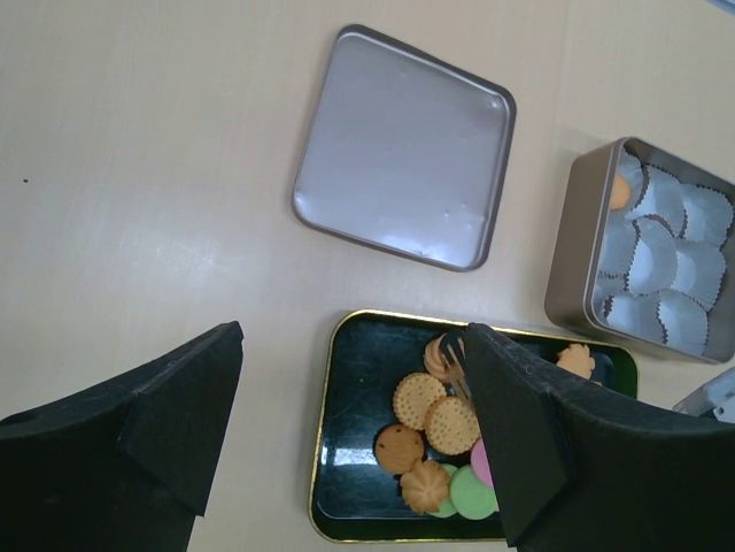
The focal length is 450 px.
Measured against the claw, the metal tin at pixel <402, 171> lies right.
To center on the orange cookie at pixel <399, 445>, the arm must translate right.
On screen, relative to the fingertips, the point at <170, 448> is lower.
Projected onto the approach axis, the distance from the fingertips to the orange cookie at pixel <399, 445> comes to 5.0 cm.
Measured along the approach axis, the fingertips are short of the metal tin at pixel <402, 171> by 25.2 cm.
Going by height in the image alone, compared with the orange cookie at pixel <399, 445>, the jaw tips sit higher.
